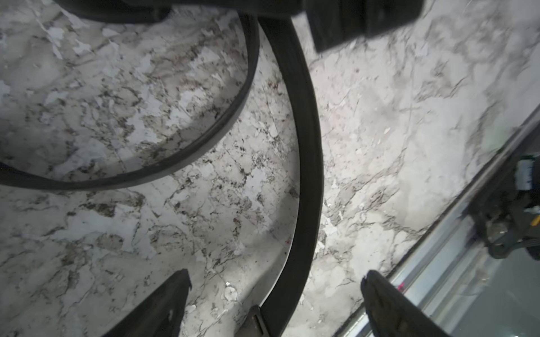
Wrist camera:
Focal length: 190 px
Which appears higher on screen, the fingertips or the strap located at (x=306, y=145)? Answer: the strap located at (x=306, y=145)
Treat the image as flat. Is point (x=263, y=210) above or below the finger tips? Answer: above
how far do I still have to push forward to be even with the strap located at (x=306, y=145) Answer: approx. 8 cm
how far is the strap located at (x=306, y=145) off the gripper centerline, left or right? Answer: 3 cm to the right
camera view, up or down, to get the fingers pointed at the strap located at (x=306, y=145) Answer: up
